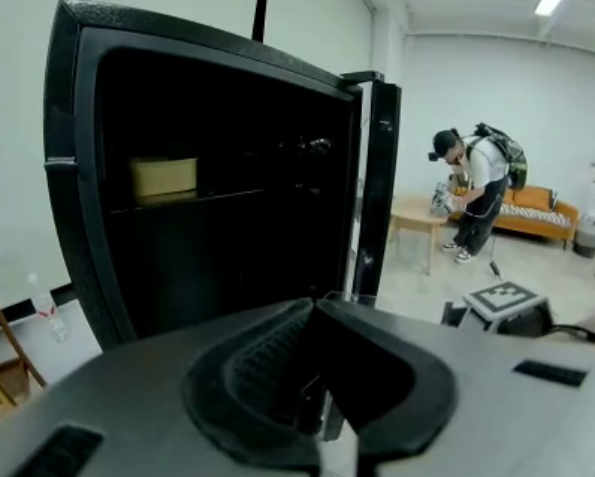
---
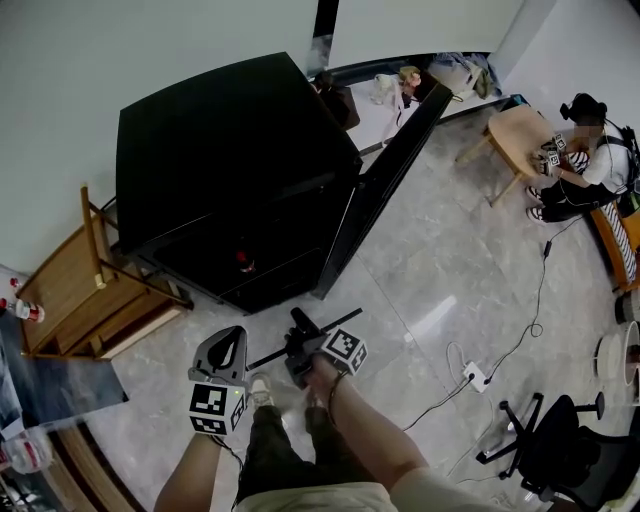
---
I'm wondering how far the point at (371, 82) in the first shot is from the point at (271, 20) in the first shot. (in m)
1.140m
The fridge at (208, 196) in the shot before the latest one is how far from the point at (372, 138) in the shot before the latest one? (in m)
Roughly 0.260m in a straight line.
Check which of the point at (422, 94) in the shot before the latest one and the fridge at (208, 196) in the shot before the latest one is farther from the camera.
The point at (422, 94) in the shot before the latest one is more distant.
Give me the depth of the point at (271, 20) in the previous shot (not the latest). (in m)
Around 0.869m.
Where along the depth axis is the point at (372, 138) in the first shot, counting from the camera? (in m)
The point at (372, 138) in the first shot sits about 0.310m away.
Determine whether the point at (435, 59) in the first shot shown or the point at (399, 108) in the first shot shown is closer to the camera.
It's the point at (399, 108) in the first shot shown.
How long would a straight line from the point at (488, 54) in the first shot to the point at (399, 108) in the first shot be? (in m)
About 3.805m.
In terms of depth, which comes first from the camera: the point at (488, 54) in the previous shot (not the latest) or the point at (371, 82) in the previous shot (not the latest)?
the point at (371, 82) in the previous shot (not the latest)
